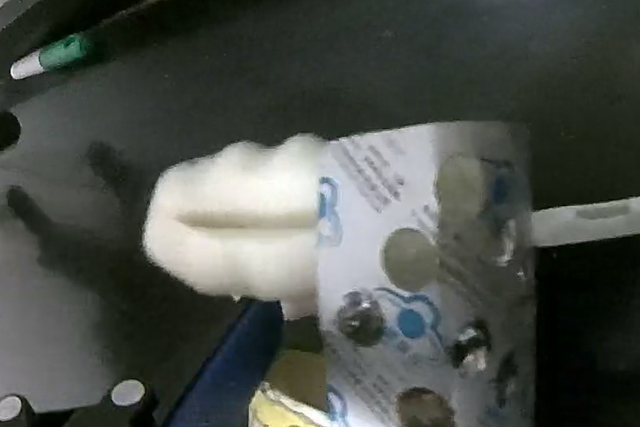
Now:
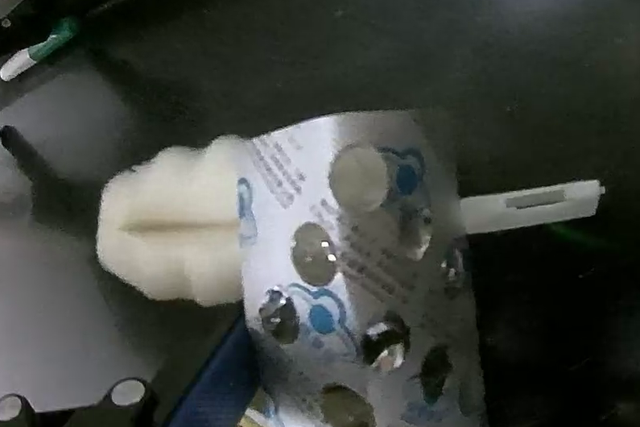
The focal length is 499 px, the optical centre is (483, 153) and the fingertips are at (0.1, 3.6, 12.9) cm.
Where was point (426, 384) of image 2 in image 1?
[498, 388]
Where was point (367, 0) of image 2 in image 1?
[417, 21]
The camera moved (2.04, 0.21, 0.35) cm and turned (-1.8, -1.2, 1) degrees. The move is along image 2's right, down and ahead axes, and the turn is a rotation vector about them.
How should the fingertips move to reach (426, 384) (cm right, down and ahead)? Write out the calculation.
In image 1: (498, 388)
Lens distortion: too large to triangulate
Depth by eye ≈ 9.1 cm
Right of the camera ≈ -1.1 cm
Down from the camera ≈ 4.6 cm
Offset = (right, down, depth) - fingertips = (-1.1, 4.6, 9.1) - (0.1, 3.6, 12.9) = (-1.2, 1.0, -3.8) cm
Between the fingers? maybe
